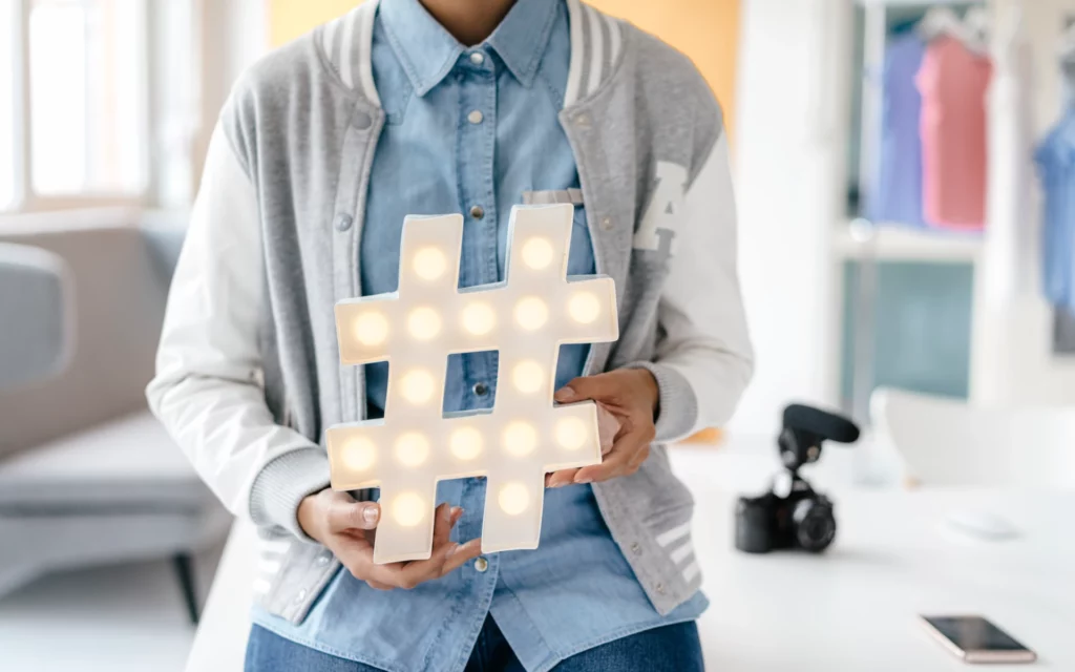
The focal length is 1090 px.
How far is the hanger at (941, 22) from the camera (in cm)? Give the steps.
Edge pixels: (916, 27), (964, 27)
True size across the view ~ 17.1 cm
Size in the image = 964 - 916 = 48 px
Depth = focal length * true size / size in the image = 1090 * 17.1 / 48 = 388.3 cm
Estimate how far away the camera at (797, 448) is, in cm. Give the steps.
Edge pixels: (800, 403), (763, 553)
True size across the view ~ 20.5 cm
Size in the image = sqrt((800 - 763)**2 + (553 - 403)**2) = 154 px
Depth = focal length * true size / size in the image = 1090 * 20.5 / 154 = 145.1 cm
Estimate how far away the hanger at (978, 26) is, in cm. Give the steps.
Edge pixels: (981, 4), (981, 51)
True size across the view ~ 16.5 cm
Size in the image = 51 - 4 = 47 px
Depth = focal length * true size / size in the image = 1090 * 16.5 / 47 = 382.7 cm
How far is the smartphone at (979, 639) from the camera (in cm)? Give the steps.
Edge pixels: (920, 615), (1036, 660)
True size across the view ~ 13.1 cm
Size in the image = sqrt((1036 - 920)**2 + (660 - 615)**2) = 124 px
Depth = focal length * true size / size in the image = 1090 * 13.1 / 124 = 115.2 cm
